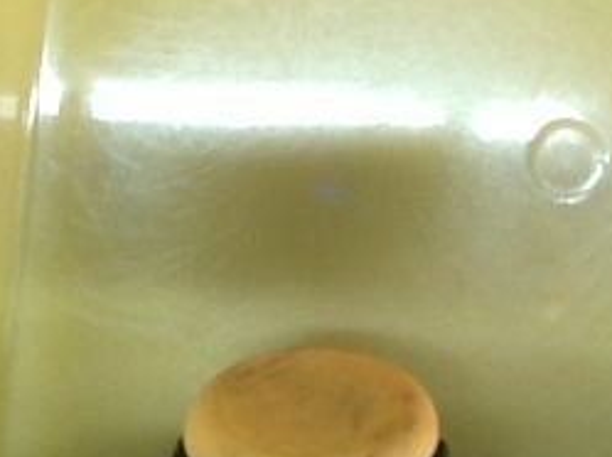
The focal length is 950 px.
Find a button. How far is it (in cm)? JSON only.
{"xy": [313, 431], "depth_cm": 14.2}
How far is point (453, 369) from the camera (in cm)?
19.4
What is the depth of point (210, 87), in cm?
19.2
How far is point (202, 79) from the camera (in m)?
0.19
